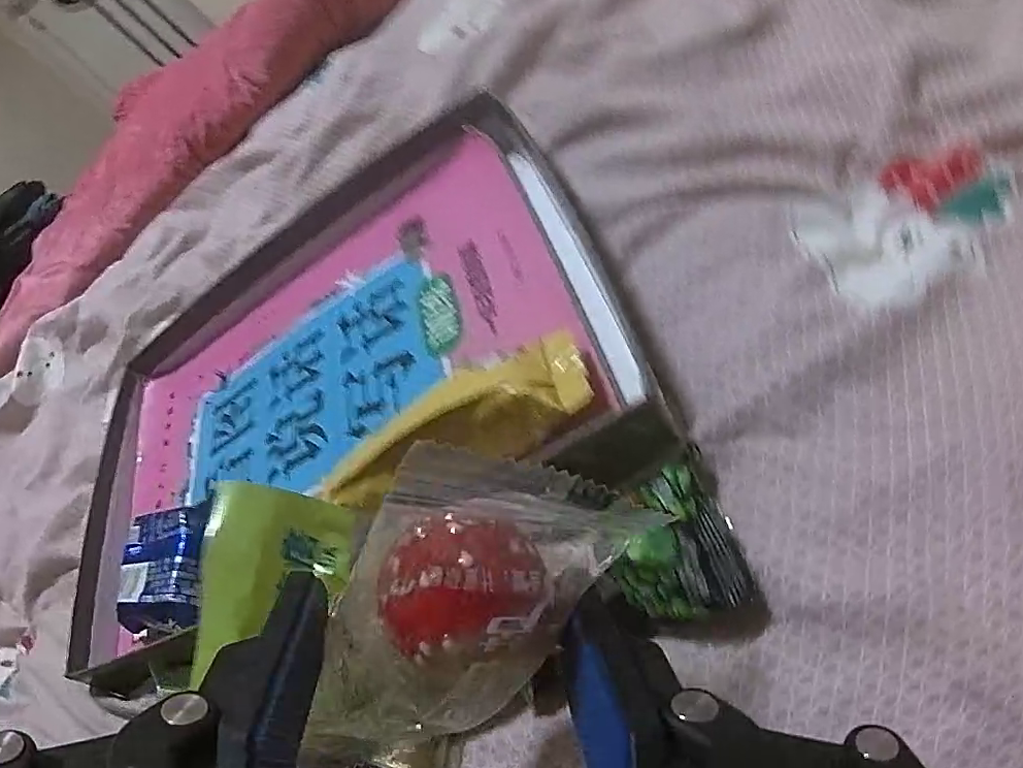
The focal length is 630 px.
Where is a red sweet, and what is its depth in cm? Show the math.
Position in the image: (462, 587)
Endpoints: (380, 588), (545, 580)
Apparent size = √((545 − 380)² + (588 − 580)²) = 165 px
Actual size ≈ 2.7 cm
Depth = focal length × actual size / apparent size = 630 × 2.7 / 165 = 10.3 cm
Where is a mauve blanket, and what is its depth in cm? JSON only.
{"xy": [950, 415], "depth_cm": 12.3}
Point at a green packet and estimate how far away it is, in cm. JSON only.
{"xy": [262, 532], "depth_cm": 16.9}
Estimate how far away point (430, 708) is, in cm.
11.0
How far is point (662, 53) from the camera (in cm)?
23.8
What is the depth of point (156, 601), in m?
0.255
